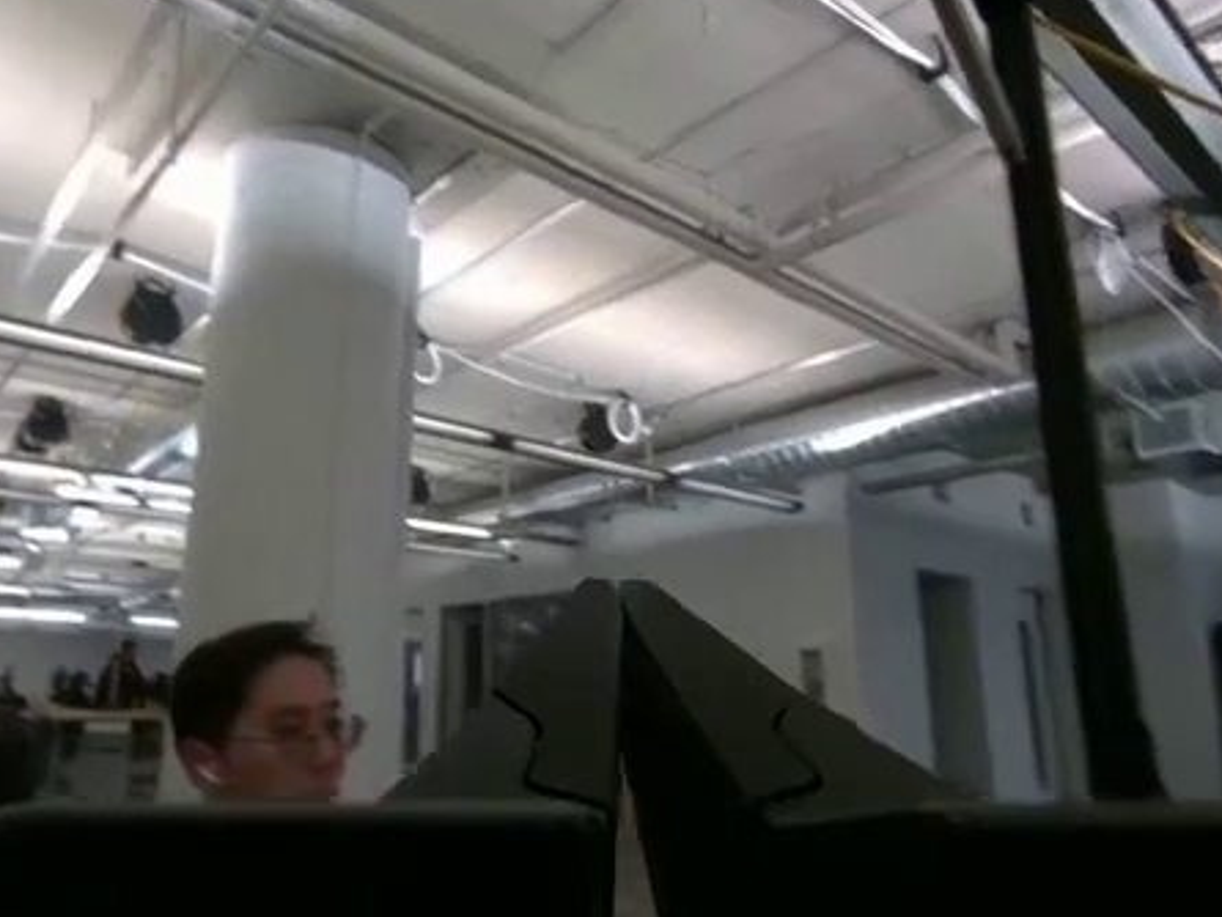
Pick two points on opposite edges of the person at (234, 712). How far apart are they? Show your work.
Real size ≈ 19.9 cm
Endpoints: (171, 712), (344, 712)
Apparent size = 344 - 171 = 173 px
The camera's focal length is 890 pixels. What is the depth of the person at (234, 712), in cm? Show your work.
Depth = focal length * real size / apparent size = 890 * 19.9 / 173 = 102.4 cm
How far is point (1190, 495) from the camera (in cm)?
504.5
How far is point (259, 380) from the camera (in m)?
2.93
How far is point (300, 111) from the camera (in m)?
3.14
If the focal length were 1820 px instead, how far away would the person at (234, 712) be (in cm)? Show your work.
Depth = focal length * real size / apparent size = 1820 * 19.9 / 173 = 209.4 cm
